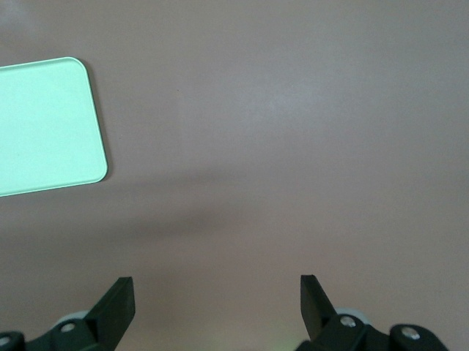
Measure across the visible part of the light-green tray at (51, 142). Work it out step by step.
Actual span ~ 26.6 cm
Edges: (36, 62), (54, 187)
Span in pixels = sqrt((54 - 36)**2 + (187 - 62)**2) = 126 px
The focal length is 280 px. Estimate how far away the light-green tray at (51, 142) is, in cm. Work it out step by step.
Depth = focal length * actual span / span in pixels = 280 * 26.6 / 126 = 59.1 cm
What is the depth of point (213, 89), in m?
0.594
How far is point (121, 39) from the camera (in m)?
0.579
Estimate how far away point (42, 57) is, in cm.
58.5
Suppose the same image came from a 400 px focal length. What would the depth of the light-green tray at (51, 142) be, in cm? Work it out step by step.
Depth = focal length * actual span / span in pixels = 400 * 26.6 / 126 = 84.4 cm
